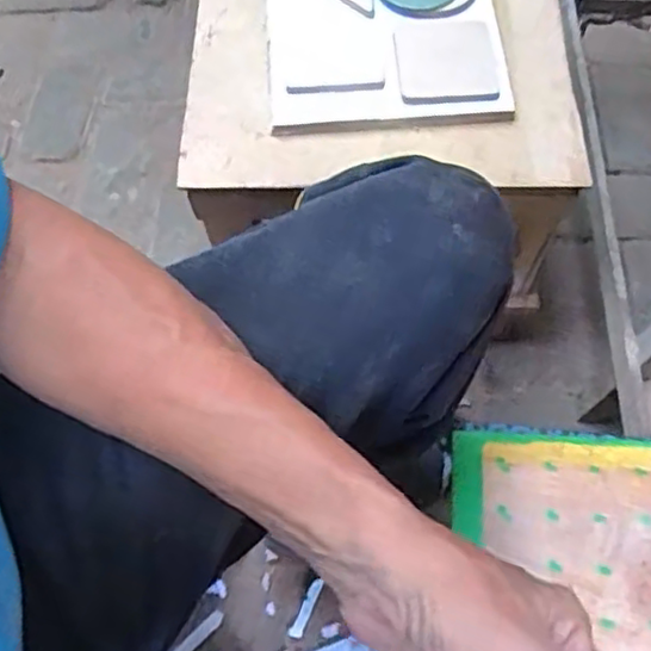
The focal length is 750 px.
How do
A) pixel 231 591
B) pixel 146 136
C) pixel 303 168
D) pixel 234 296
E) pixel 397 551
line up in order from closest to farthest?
pixel 397 551 < pixel 234 296 < pixel 303 168 < pixel 231 591 < pixel 146 136

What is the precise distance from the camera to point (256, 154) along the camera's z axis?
0.62 m

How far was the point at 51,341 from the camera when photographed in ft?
1.13

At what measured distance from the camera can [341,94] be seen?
2.032ft

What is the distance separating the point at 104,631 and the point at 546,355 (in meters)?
0.64

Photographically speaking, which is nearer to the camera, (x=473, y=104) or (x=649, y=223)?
(x=473, y=104)

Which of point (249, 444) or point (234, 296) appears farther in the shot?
point (234, 296)

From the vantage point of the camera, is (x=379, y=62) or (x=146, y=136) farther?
(x=146, y=136)

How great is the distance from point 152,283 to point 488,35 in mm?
427

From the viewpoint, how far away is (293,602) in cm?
82.9

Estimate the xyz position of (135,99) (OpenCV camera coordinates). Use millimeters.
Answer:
(-284, -342, 1123)

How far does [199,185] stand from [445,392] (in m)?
0.29

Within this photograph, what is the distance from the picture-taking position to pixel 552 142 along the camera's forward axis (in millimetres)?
604

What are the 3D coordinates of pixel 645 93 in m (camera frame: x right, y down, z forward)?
(0.488, -0.353, 1.084)

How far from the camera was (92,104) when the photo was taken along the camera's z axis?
3.771ft

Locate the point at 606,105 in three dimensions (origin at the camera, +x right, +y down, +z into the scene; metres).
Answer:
(0.428, -0.335, 1.088)

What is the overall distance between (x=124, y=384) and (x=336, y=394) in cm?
10.7

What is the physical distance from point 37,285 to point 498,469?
17.52 inches

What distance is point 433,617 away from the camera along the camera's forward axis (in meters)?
0.30

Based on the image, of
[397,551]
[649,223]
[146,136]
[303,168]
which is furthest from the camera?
[146,136]

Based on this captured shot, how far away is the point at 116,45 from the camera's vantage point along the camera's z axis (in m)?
1.18

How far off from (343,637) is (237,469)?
548 mm

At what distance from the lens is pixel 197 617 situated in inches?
32.48
